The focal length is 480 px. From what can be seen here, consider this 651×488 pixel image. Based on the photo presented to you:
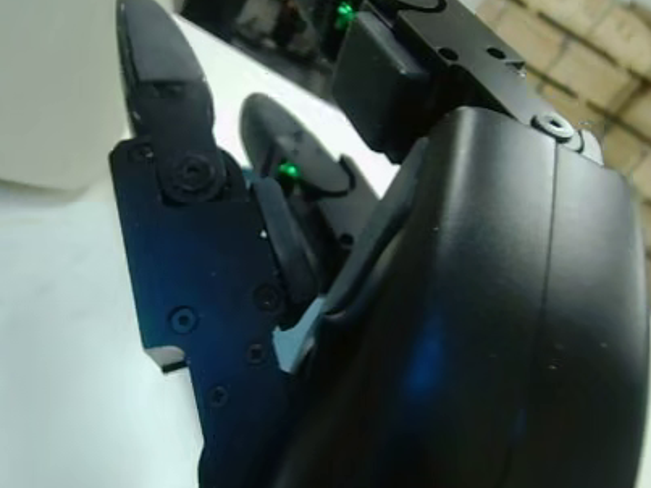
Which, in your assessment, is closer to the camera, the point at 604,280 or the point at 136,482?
the point at 604,280

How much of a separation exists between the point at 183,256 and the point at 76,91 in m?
0.178

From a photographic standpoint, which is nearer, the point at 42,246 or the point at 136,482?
the point at 136,482

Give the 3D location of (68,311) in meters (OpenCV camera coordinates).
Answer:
(-0.109, 0.029, 0.203)

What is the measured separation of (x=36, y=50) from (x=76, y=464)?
0.163 meters

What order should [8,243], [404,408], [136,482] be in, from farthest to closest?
[8,243] → [136,482] → [404,408]

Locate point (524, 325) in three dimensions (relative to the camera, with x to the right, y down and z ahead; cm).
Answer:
(2.2, 0.9, 5.6)

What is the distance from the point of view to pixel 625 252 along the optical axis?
0.066 metres

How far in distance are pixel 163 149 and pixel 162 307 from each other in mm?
26

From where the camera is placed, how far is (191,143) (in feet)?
0.264

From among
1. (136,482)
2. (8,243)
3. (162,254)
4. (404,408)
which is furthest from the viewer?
(8,243)

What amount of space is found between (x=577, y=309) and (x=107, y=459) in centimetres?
16.5

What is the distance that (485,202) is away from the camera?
6.3 cm

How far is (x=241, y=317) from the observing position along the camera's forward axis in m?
0.074

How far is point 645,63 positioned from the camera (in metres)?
2.839

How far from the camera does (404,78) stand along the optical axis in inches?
3.49

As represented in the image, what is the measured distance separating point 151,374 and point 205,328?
0.477 feet

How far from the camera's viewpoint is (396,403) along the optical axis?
0.052 meters

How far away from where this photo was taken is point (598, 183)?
0.235ft

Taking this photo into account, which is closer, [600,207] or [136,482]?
[600,207]

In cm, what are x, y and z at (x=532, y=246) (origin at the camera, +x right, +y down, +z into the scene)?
(2.6, 0.0, 6.2)

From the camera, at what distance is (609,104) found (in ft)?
9.754

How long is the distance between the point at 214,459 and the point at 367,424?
27 millimetres
